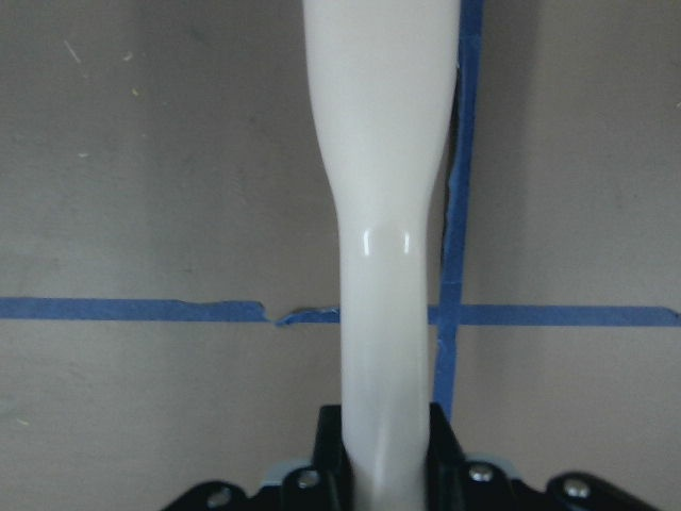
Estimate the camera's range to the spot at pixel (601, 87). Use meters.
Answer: around 0.201 m
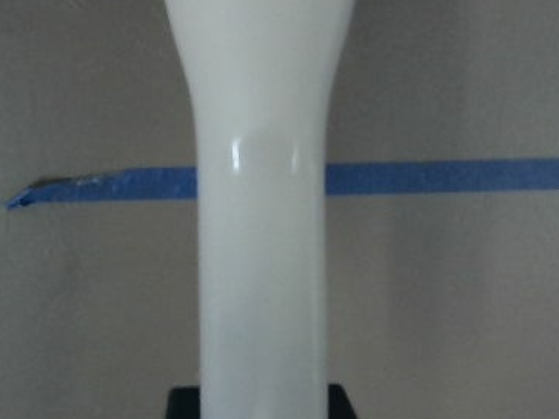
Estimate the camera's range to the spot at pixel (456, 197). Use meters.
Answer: around 0.219 m
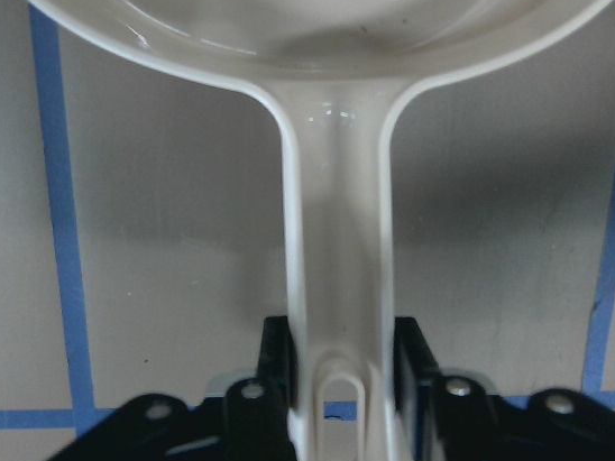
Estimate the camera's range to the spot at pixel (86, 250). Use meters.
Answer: around 0.221 m
